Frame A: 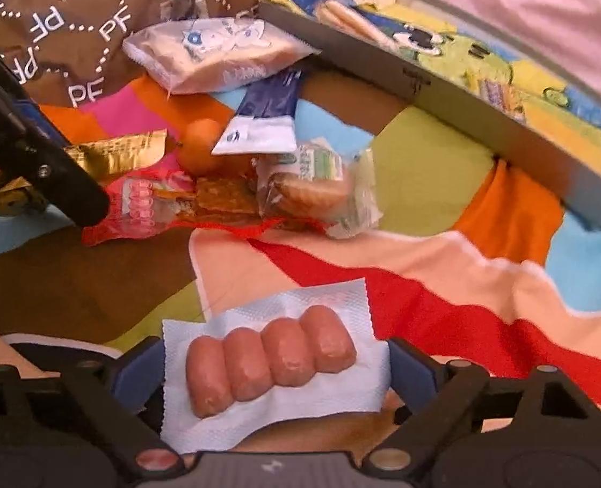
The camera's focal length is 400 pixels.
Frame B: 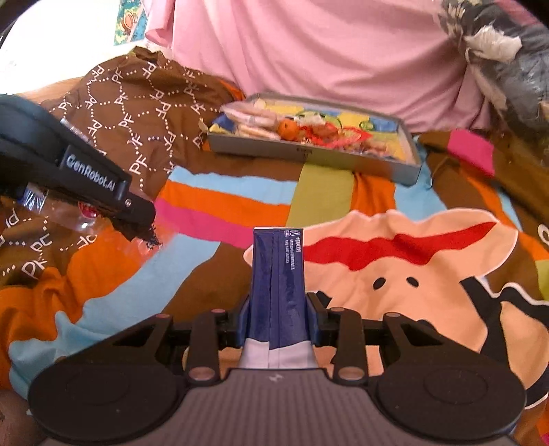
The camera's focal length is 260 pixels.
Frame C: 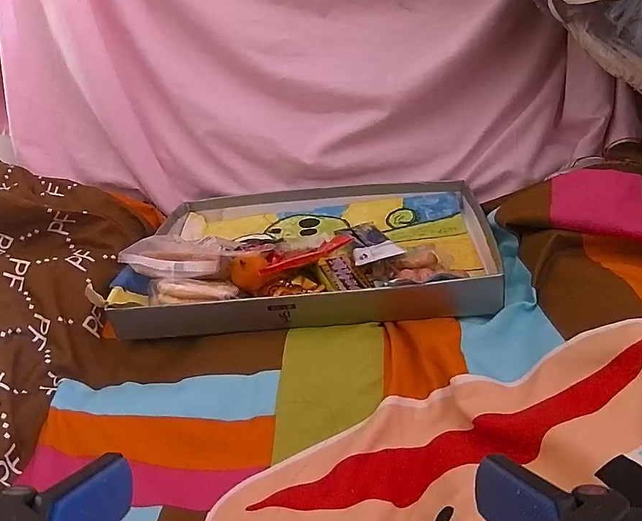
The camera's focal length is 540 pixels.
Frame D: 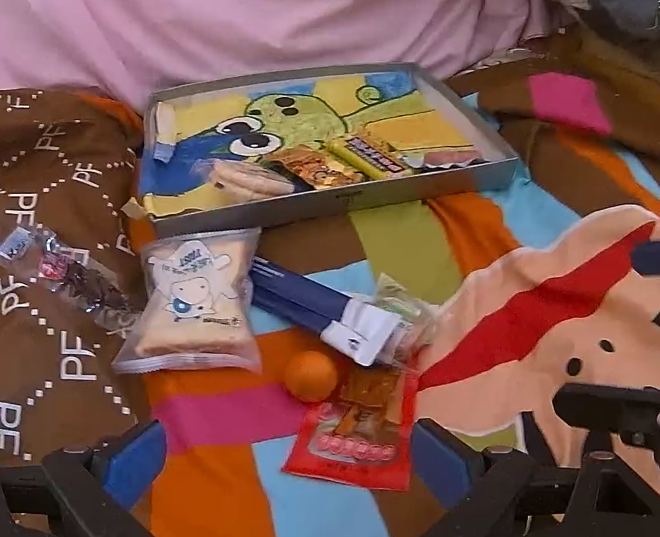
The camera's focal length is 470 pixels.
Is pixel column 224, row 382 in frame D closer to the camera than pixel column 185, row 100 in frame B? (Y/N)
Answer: Y
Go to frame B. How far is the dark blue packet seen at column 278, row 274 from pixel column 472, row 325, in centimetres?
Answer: 16.6
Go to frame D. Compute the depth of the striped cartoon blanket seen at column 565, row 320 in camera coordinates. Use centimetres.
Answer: 34.7
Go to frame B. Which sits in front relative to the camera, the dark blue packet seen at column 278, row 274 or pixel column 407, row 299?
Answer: dark blue packet seen at column 278, row 274
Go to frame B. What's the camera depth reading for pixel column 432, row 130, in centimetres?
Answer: 47.0
